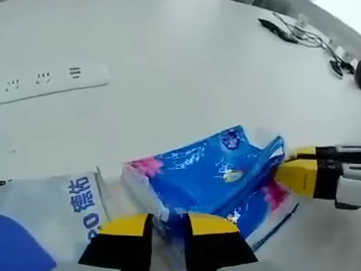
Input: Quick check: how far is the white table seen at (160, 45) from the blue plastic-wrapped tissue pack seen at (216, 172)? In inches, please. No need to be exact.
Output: ~10 in
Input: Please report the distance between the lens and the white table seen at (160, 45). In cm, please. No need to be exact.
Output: ~33 cm
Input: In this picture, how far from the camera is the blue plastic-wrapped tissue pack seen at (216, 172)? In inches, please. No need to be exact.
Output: ~7 in
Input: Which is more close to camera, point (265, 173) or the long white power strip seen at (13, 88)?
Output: point (265, 173)
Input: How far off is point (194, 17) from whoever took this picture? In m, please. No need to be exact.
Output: ~0.49 m
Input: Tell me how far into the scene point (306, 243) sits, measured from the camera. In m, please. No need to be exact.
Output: ~0.16 m
